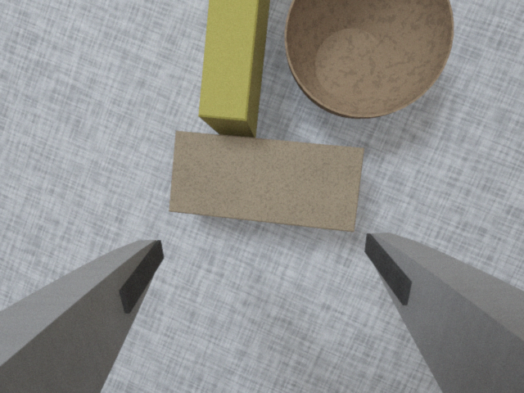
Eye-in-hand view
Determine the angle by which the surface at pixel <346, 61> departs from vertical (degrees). 90
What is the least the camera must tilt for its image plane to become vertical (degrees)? 86
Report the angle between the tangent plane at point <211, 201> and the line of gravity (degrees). 90
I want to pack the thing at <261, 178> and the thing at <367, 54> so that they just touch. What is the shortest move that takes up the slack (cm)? 1.6
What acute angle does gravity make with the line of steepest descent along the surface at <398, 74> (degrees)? 44
